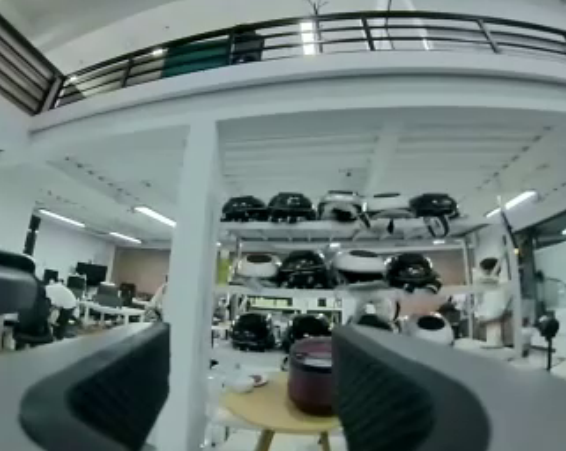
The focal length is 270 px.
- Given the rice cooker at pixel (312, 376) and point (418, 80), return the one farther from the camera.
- point (418, 80)
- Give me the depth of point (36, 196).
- ~3.25 m
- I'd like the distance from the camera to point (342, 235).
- ~2.16 m
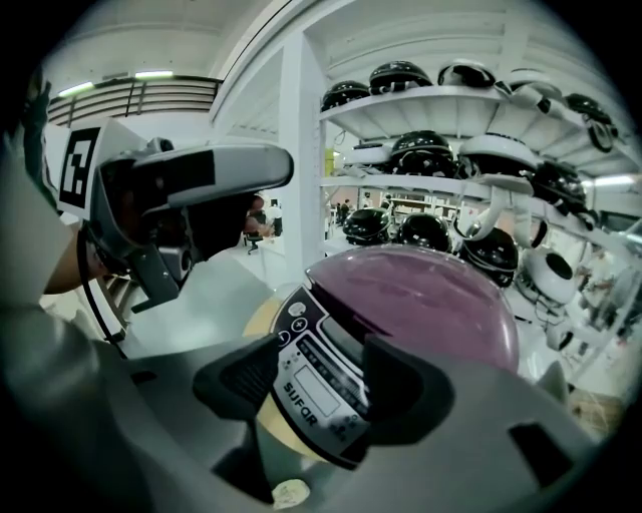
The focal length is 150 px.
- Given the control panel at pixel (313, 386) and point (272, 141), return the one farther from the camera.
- point (272, 141)
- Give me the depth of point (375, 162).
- ~0.67 m
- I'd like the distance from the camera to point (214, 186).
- ~0.06 m
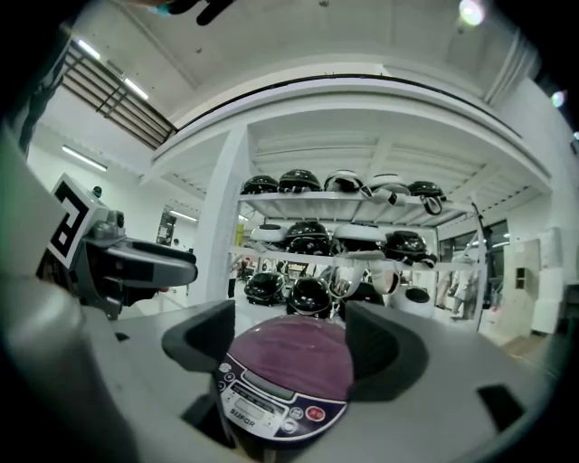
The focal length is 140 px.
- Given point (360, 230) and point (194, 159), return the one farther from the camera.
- point (194, 159)
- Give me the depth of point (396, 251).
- ~0.70 m
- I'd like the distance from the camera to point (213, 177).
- ~1.04 m
